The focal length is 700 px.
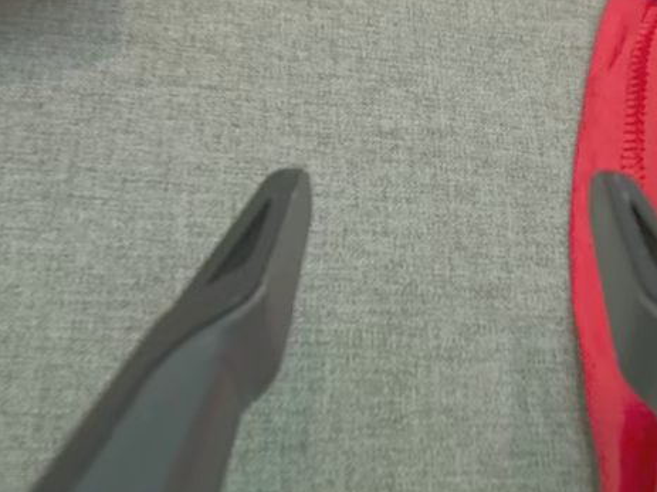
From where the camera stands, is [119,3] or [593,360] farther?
[119,3]

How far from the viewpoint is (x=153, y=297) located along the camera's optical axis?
0.15 metres

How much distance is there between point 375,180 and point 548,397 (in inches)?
2.42

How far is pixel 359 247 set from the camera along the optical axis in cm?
15.6

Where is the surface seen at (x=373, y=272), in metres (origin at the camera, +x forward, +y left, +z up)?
(0.154, -0.010, -0.006)

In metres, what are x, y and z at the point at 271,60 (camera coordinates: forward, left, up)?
(0.169, 0.014, 0.046)

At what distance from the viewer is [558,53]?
0.585 ft

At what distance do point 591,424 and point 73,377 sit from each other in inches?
4.16

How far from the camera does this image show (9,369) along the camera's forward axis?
5.64 inches

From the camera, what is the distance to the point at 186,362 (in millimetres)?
76

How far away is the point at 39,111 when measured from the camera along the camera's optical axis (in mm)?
160

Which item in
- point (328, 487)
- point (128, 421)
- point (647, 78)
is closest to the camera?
point (128, 421)

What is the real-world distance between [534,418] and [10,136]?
12.8cm

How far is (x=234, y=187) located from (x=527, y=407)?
7.9 centimetres

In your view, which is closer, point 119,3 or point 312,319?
point 312,319

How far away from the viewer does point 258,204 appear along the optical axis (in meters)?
0.10

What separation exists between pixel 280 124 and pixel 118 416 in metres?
0.10

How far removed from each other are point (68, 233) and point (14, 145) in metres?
0.02

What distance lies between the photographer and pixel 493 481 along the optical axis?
0.14m

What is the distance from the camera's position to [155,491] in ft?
0.23

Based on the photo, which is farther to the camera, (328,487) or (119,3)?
(119,3)

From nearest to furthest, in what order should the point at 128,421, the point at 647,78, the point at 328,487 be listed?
1. the point at 128,421
2. the point at 328,487
3. the point at 647,78

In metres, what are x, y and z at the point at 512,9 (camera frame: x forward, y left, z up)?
(0.182, -0.051, 0.066)
